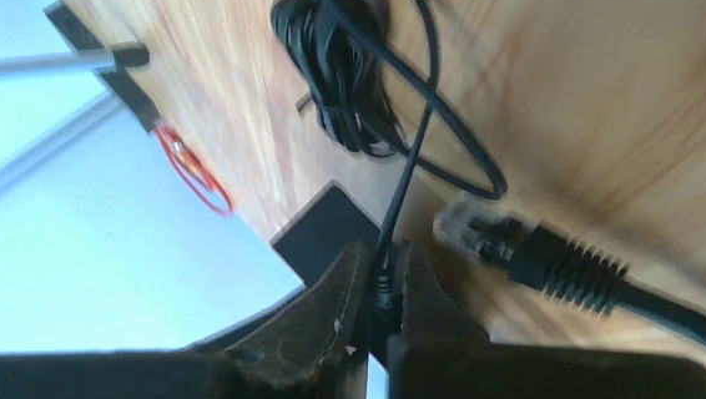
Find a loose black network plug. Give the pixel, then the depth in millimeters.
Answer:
(530, 251), 107 millimeters

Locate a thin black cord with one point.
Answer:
(414,137)

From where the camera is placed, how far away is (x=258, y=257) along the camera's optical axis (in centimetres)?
89.1

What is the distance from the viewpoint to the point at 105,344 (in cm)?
84.4

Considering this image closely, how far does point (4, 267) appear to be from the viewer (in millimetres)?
864

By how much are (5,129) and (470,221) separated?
0.87 m

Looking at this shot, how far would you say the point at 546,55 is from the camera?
90 mm

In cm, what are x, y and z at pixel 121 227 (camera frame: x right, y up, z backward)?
(-37.0, -4.5, -89.5)

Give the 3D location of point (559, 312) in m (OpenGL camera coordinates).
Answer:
(0.063, -0.034, -0.159)

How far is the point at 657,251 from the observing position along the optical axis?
102mm

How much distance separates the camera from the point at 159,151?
3.061ft

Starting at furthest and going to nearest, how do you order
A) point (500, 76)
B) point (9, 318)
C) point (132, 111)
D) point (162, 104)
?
point (9, 318) → point (132, 111) → point (162, 104) → point (500, 76)

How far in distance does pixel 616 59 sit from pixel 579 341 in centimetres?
11.0

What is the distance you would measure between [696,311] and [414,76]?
0.07 meters

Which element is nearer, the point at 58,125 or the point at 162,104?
the point at 162,104

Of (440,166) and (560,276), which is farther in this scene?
(440,166)

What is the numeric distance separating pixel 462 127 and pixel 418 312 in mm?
48

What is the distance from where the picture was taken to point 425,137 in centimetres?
14.9

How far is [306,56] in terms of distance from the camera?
0.14 m
